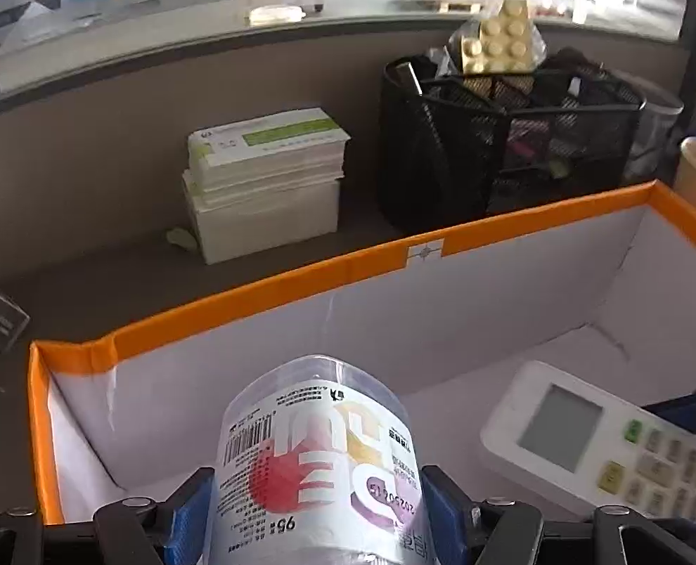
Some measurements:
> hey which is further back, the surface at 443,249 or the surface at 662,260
The surface at 662,260
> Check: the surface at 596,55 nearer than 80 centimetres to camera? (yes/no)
Yes
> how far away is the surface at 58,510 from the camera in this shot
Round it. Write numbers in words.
Eleven centimetres
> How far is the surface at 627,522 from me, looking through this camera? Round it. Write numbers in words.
Eight centimetres
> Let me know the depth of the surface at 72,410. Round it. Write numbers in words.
Sixteen centimetres
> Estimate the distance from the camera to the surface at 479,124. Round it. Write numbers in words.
Thirty centimetres
